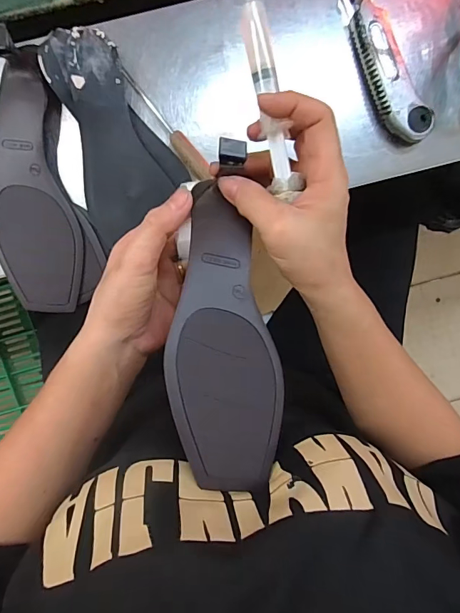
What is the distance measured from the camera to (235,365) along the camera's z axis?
26.0 cm

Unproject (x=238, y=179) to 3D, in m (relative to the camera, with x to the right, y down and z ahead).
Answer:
(0.006, -0.089, 0.283)

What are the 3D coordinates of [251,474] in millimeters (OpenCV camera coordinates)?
(13, 107, 249)

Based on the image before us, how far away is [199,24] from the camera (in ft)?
1.242

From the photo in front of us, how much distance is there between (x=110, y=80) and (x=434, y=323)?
1.199 meters

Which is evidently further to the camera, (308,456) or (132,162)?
(132,162)

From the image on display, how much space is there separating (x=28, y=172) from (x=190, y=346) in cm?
23.7

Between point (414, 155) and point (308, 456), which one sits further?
point (414, 155)

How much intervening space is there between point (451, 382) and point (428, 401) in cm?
113.1

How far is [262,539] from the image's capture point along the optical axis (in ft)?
0.659

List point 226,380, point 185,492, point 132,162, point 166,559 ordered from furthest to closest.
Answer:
point 132,162
point 226,380
point 185,492
point 166,559

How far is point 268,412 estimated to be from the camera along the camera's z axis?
0.265 m

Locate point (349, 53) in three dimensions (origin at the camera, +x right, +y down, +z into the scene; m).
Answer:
(0.113, -0.241, 0.388)

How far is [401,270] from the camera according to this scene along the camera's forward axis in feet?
1.921

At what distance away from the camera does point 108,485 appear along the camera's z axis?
235 mm

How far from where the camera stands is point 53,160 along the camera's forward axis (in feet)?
1.214

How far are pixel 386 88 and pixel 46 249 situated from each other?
348 mm

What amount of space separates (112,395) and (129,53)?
1.003ft

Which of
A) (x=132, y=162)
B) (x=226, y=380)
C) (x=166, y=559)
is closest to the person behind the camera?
(x=166, y=559)

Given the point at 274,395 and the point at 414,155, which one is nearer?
the point at 274,395

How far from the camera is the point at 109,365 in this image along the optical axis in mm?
285

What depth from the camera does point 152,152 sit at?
0.368 metres
